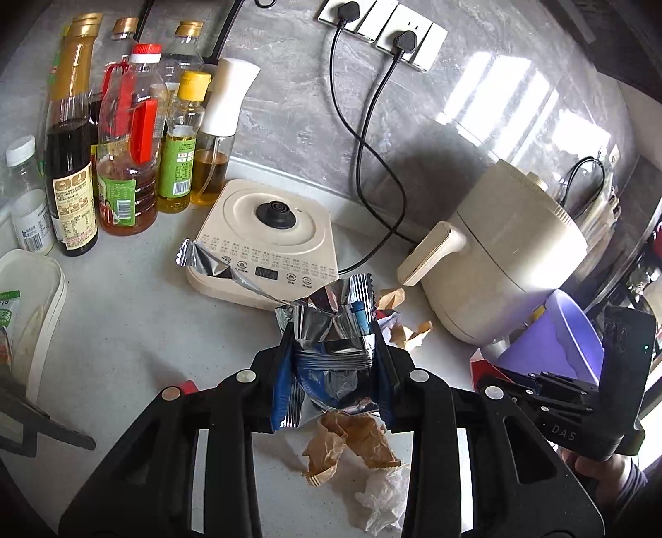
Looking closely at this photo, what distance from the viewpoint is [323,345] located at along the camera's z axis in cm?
9.9

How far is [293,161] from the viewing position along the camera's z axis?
383 mm

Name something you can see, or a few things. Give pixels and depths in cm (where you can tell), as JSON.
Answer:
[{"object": "silver foil packet", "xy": [331, 331], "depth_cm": 10.1}, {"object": "white tissue", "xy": [381, 501]}]

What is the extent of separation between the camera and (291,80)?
0.292 meters

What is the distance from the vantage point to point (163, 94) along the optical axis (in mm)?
174

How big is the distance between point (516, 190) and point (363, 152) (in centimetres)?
24.3

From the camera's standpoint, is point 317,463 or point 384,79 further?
point 384,79

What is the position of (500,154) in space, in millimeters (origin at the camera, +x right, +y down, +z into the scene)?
(330, -215, 378)

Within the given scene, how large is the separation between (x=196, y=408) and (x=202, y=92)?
0.979 feet

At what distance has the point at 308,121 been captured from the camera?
0.340 metres

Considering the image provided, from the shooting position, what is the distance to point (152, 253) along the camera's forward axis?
9.35 inches

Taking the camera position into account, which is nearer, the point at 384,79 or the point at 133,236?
the point at 133,236

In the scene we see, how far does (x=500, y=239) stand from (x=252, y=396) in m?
0.336

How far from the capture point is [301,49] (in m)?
0.259

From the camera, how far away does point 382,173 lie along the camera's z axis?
0.409 m

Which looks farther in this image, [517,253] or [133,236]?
[517,253]

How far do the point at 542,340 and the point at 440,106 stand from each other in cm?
38.5

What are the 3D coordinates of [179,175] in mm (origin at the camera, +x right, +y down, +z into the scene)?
(-188, -112, 262)
